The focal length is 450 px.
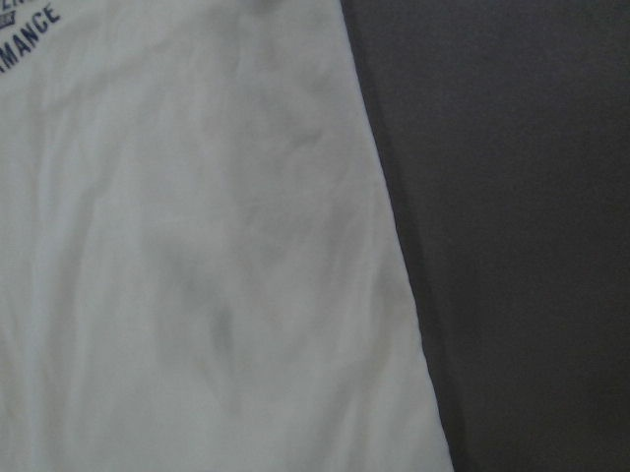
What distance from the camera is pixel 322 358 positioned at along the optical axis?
0.175 m

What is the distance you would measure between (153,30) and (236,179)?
7.2 centimetres

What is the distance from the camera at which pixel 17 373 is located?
220 millimetres

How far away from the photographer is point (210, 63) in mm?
182

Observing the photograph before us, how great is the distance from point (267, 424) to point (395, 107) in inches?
5.20

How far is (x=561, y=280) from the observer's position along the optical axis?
0.152 meters

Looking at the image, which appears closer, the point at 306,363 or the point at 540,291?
the point at 540,291

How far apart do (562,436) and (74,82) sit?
0.785 feet

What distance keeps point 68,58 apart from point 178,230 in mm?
93

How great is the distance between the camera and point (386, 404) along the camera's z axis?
0.554 ft

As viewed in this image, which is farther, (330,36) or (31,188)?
(31,188)

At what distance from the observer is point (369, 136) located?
0.543ft

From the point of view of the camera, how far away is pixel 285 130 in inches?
6.88

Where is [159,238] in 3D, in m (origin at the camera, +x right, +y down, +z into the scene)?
(-0.066, 0.002, 0.193)

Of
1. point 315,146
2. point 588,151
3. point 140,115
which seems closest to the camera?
point 588,151

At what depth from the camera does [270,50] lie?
0.573 feet

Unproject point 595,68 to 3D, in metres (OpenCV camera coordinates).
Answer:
(0.090, -0.054, 0.146)

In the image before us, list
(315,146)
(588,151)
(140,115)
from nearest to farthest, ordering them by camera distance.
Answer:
(588,151), (315,146), (140,115)

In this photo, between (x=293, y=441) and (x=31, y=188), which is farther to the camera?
(x=31, y=188)

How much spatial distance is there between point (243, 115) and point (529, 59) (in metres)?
0.104

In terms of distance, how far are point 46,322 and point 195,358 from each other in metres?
0.079

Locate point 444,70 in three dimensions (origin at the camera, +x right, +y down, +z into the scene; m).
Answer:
(0.045, -0.058, 0.160)

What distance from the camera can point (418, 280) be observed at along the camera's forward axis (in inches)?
6.53
